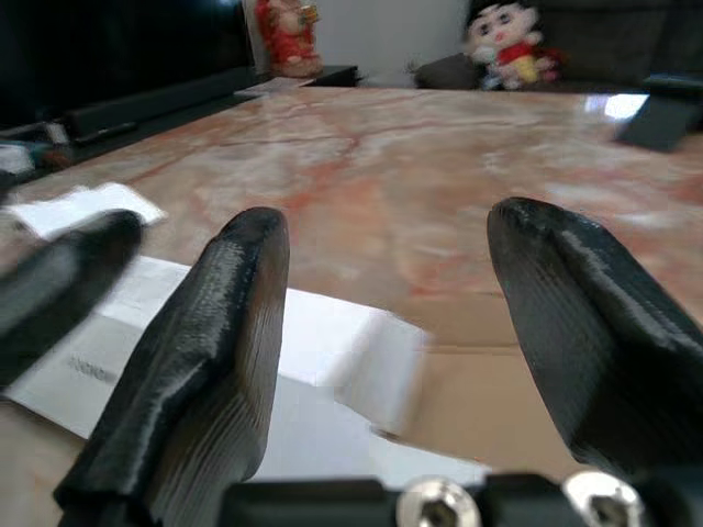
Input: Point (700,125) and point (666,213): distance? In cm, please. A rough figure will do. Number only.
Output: 23
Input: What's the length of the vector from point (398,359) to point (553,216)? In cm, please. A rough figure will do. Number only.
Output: 14
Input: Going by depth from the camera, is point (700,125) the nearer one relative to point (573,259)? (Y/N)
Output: N
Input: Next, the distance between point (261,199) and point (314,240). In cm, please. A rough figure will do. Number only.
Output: 11
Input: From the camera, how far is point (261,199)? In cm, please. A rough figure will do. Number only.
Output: 45
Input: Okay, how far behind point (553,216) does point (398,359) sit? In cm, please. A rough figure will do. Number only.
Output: 13
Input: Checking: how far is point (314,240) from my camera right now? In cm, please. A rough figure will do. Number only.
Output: 37
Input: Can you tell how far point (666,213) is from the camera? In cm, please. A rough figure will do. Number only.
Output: 36
